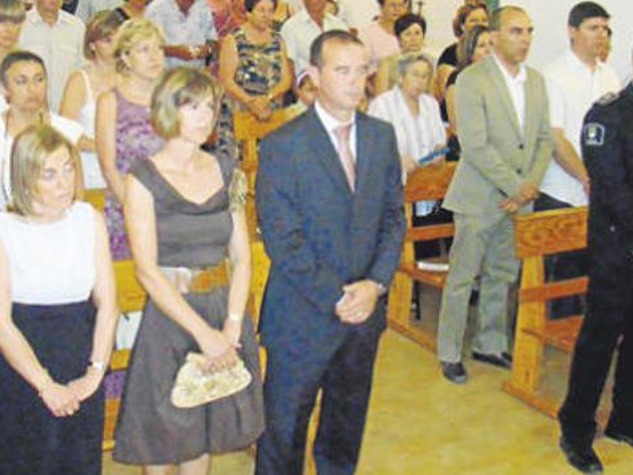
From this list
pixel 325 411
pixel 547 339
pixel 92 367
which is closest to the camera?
pixel 92 367

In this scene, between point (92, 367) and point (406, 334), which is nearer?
point (92, 367)

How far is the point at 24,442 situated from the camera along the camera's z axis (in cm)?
343

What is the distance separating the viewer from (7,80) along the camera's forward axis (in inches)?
174

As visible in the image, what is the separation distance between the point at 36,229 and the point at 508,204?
2730mm

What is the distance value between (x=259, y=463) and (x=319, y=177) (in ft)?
3.11

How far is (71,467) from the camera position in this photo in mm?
3482

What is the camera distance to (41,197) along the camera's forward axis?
11.0 ft

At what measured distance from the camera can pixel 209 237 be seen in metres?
3.64

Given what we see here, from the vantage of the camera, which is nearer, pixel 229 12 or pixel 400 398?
pixel 400 398

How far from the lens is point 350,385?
13.3ft

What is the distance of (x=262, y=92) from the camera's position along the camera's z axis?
7349mm

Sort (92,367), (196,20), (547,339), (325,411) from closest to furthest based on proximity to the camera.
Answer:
(92,367)
(325,411)
(547,339)
(196,20)

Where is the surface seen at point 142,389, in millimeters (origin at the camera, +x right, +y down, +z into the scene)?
(-506, 442, 3625)

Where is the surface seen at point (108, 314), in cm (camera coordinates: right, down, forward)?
(-59, 22, 350)

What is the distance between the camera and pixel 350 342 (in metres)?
3.98

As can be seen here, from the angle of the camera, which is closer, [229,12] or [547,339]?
[547,339]

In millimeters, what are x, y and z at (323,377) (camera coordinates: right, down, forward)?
(23, 449, 4028)

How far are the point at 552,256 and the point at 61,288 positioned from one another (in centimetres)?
348

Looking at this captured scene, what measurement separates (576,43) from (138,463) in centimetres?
328

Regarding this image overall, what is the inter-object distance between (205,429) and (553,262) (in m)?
3.07

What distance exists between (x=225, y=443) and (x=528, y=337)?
2142 mm

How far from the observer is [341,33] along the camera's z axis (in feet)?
12.8
